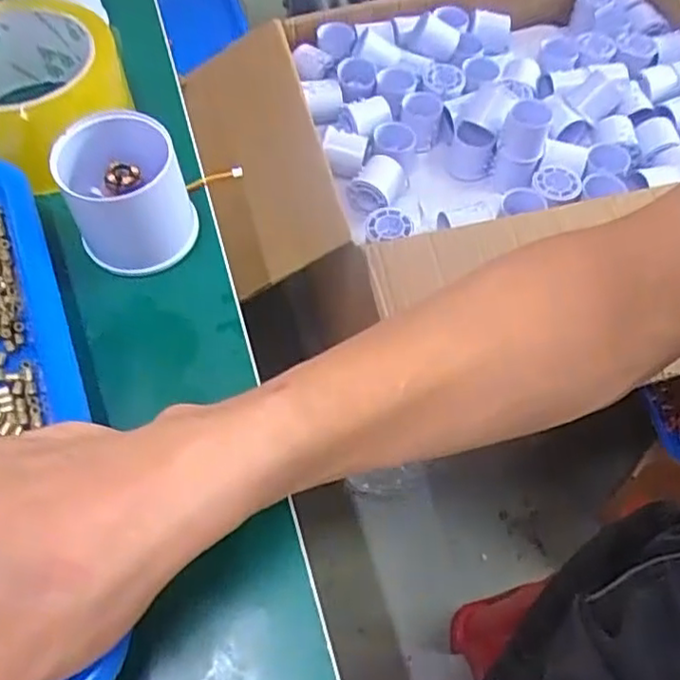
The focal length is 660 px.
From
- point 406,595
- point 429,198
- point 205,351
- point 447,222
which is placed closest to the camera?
point 205,351

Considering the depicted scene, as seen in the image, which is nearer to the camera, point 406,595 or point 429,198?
point 429,198

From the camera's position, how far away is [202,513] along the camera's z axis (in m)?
0.196

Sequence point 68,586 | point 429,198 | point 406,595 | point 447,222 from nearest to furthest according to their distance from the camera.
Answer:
point 68,586 → point 447,222 → point 429,198 → point 406,595

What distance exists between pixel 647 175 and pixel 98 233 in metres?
0.659

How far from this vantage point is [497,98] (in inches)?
30.67

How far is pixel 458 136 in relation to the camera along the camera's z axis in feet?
2.600

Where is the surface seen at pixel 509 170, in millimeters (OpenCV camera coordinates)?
(202, -202, 791)

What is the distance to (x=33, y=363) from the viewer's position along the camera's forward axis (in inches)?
10.94

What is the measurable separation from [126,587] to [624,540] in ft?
1.260

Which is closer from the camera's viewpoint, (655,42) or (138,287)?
(138,287)

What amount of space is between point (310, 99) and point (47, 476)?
0.726m

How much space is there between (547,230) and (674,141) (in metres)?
0.206

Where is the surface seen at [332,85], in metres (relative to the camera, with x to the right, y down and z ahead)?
(-0.009, -0.327, 0.854)

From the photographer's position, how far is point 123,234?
0.997ft

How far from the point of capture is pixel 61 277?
31.8 centimetres

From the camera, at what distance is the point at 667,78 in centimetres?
81.8

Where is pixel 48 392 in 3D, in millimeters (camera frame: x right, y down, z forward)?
(-118, 21, 270)

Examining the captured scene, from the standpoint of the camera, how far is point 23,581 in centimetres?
17.8

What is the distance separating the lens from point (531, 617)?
1.563 ft

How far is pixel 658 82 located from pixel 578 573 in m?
0.637

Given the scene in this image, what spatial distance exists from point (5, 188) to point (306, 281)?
0.406m

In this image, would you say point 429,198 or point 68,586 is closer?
point 68,586
